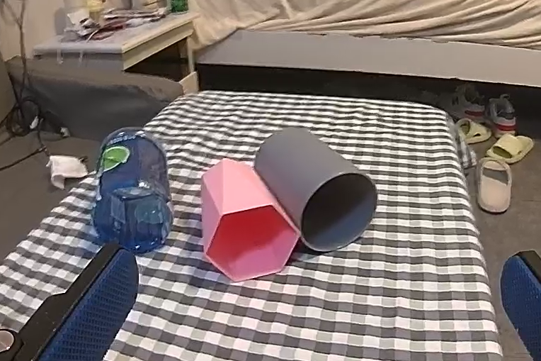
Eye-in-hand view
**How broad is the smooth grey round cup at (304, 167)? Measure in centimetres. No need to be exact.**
Around 6 cm

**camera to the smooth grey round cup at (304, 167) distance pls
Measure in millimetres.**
Around 334 mm

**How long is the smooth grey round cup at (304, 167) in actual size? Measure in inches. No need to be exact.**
Around 4 in

